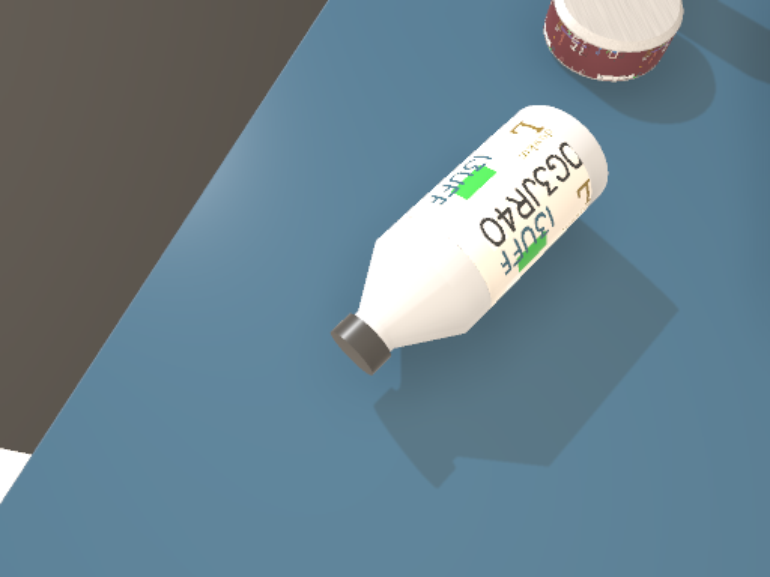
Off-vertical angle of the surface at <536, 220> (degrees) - 47°
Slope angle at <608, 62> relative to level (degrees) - 90°
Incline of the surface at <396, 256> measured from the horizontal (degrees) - 40°
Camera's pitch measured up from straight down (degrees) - 23°
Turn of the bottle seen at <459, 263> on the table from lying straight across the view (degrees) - 46°
